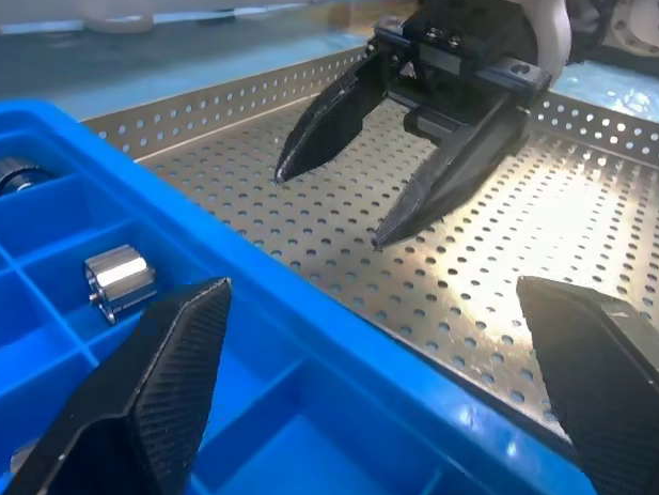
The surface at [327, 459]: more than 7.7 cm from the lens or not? Yes
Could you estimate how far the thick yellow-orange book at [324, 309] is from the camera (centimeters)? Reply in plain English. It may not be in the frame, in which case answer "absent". absent
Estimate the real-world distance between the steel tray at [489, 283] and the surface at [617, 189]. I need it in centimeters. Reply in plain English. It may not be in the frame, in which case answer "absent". Roughly 19.7 cm in a straight line.
